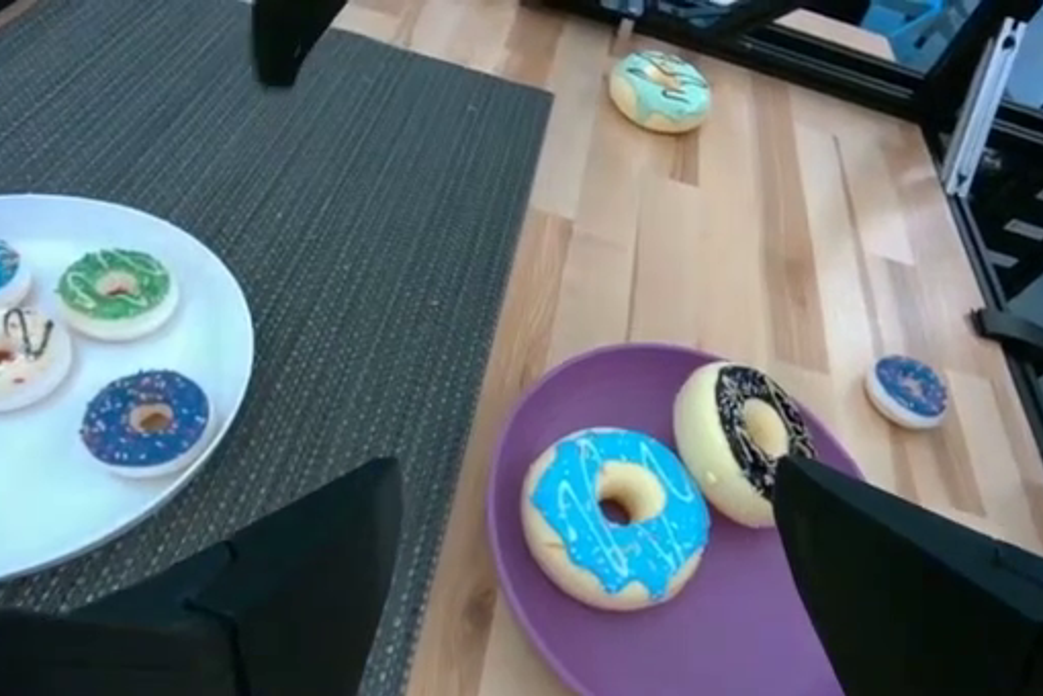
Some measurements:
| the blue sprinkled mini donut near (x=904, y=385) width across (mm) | 48 |
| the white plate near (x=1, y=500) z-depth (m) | 0.254 |
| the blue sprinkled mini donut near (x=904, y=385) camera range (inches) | 15.6 |
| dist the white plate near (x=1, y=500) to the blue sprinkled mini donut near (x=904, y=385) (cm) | 45.5 |
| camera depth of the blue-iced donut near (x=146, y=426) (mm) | 268 |
